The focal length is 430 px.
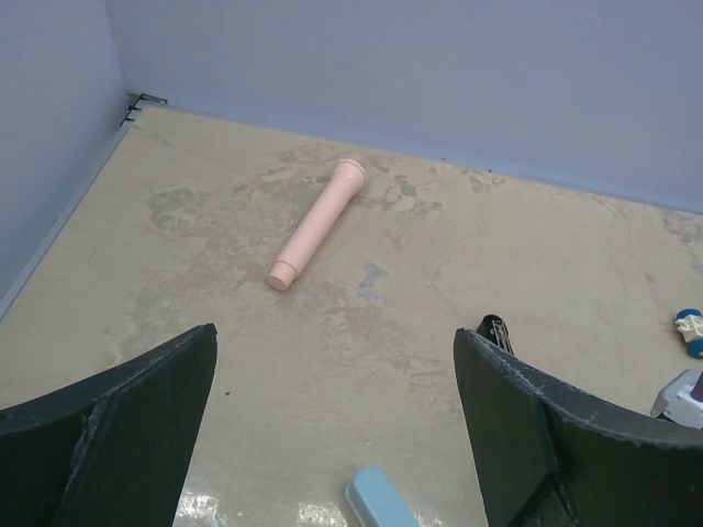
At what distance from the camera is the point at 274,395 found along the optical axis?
1.305 feet

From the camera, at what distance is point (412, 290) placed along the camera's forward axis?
1.677ft

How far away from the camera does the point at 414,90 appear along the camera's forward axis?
2.077 ft

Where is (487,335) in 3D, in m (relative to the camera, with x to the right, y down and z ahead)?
(0.139, 0.074, 0.463)

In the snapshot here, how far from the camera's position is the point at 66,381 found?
0.37 meters

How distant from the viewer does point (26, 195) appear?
458mm

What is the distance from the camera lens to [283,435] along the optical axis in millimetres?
377

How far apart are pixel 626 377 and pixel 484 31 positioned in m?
0.47

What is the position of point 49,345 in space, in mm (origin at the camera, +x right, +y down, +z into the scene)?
(-279, 71, 383)

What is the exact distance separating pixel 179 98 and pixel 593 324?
0.67m

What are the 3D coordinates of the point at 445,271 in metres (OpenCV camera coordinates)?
(0.110, 0.006, 0.541)

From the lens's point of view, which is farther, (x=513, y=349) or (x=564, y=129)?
(x=564, y=129)

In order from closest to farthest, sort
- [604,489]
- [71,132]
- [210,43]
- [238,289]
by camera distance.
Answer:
[604,489] < [238,289] < [71,132] < [210,43]

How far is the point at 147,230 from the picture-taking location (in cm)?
48.6

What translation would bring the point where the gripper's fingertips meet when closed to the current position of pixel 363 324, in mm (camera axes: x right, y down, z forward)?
(13, 38, 318)

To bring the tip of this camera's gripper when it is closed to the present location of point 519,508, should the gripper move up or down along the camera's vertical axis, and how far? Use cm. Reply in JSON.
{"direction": "down", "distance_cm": 2.8}

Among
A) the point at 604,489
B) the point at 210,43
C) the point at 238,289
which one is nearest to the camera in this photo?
the point at 604,489

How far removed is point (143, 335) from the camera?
0.41 meters

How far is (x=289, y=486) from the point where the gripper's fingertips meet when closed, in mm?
263

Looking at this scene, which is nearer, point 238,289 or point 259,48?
point 238,289

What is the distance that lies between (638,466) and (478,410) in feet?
0.22

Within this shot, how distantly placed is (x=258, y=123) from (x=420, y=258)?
13.08 inches

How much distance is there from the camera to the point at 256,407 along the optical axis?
0.39 m

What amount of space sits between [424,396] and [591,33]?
520 mm

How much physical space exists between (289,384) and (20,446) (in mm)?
357

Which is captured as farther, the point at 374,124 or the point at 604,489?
the point at 374,124

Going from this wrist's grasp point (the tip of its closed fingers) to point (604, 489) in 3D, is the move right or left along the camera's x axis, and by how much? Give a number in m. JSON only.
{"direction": "right", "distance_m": 0.044}
